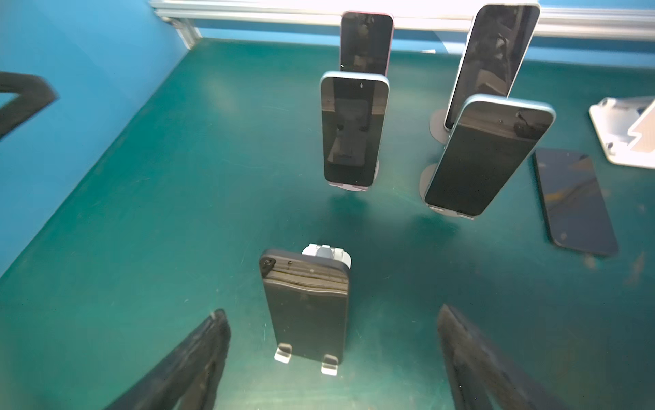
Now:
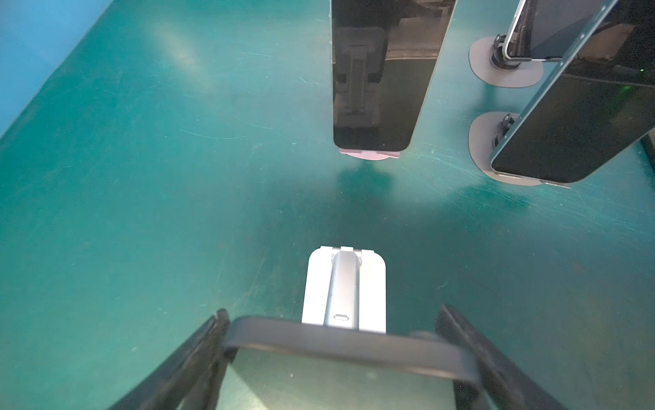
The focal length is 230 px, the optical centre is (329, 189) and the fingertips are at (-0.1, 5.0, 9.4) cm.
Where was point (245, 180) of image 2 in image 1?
[264, 198]
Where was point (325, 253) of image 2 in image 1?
[312, 248]
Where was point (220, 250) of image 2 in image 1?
[244, 244]
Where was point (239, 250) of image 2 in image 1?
[256, 244]
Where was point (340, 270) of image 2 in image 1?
[320, 257]
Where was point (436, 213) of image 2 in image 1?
[391, 230]
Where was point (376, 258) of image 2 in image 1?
[344, 254]
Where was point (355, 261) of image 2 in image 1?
[330, 254]
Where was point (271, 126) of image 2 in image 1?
[284, 161]
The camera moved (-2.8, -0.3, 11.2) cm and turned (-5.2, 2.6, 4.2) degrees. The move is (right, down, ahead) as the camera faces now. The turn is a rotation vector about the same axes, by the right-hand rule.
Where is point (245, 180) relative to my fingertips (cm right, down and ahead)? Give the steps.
Same point in image 1: (264, 198)
Lens distortion: small
Without the rotation = (264, 198) rotated by (5.2, -2.6, -4.2) degrees = (253, 182)
Shift in x = 253 − 245 = 8 px, too small to triangulate
Depth by eye ≈ 25.0 cm
Right of the camera ≈ -9.2 cm
Down from the camera ≈ -0.8 cm
From the fingertips = (right, down, depth) − fingertips = (-9.2, -0.8, 25.0) − (-0.1, 5.0, 9.4) = (-9.1, -5.8, 15.6) cm
If I closed now, would that point be between the fingertips? no
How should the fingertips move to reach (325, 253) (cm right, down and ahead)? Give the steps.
Same point in image 1: (312, 248)
Lens distortion: small
Without the rotation = (312, 248) rotated by (5.2, -2.6, -4.2) degrees = (305, 228)
Shift in y = 228 − 253 = -25 px
Pixels from centre = 228 − 189 = 39 px
Depth = (focal length × move down − pixels from centre × move ahead) ÷ shift = (230 × (-0.3) − 39 × 11.2) ÷ (-25) = (-69 − 436.8) ÷ (-25) = -505.8 ÷ (-25) = 20.2 cm
Right of the camera ≈ -0.3 cm
Down from the camera ≈ 5.2 cm
From the fingertips = (right, down, depth) − fingertips = (-0.3, 5.2, 20.2) − (-0.1, 5.0, 9.4) = (-0.2, 0.2, 10.8) cm
If I closed now, would that point be between the fingertips? no
